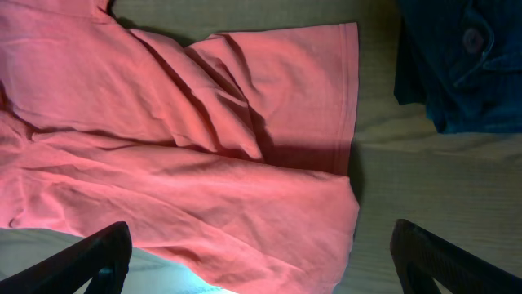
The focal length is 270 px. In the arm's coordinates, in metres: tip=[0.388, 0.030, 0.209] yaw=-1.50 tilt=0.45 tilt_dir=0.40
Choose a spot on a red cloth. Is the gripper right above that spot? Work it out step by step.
Red cloth: at (173, 139)
Going straight down, the gripper lands at: (287, 179)
Error right in the image ~ -0.145 m
Error up in the image ~ 0.041 m
Image right, in the arm's axes = (cos(yaw), sin(yaw)) = (cos(-1.50), sin(-1.50)) = (0.071, -0.997)
Image up, in the arm's axes = (-sin(yaw), cos(yaw)) = (0.997, 0.071)
Move = error right * image right + error up * image up = -0.145 * (0.071, -0.997) + 0.041 * (0.997, 0.071) = (0.031, 0.147) m
Target = tip + move = (0.388, 0.030) + (0.031, 0.147) = (0.419, 0.177) m
Length of the move = sqrt(0.031**2 + 0.147**2) = 0.150 m
Lined up (within 0.02 m)? 0.150 >= 0.02, so no
